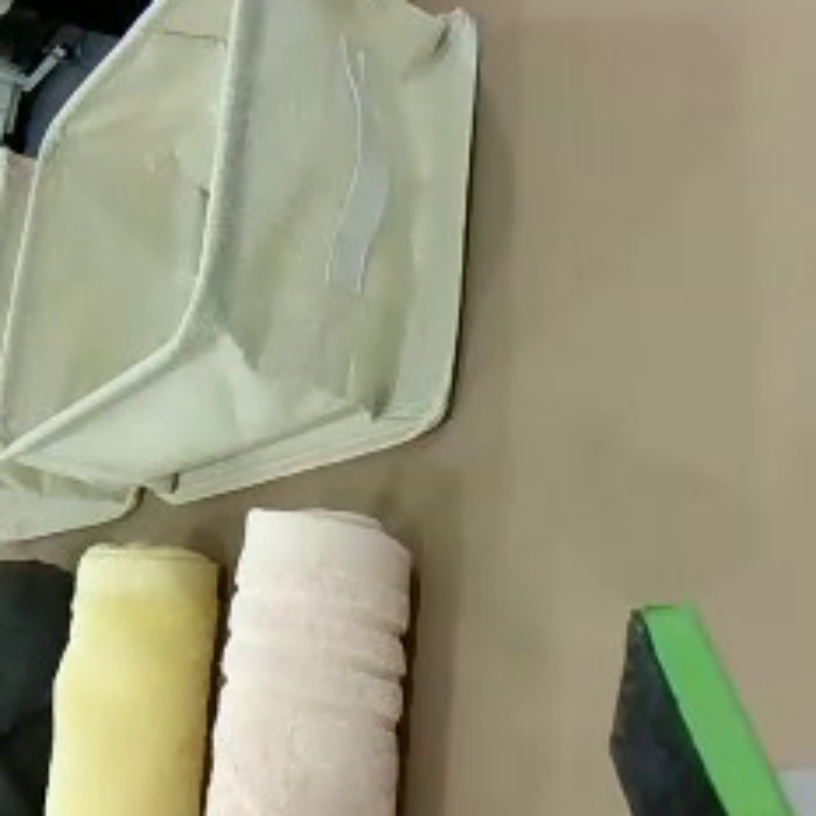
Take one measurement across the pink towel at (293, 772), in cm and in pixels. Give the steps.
Physical span ≈ 7.5 cm
Edges: (214, 763), (398, 786)
Apparent span = sqrt((398 - 214)^2 + (786 - 763)^2) = 185 px
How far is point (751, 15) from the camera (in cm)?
45.2
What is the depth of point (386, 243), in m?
0.55
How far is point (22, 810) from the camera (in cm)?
74.5
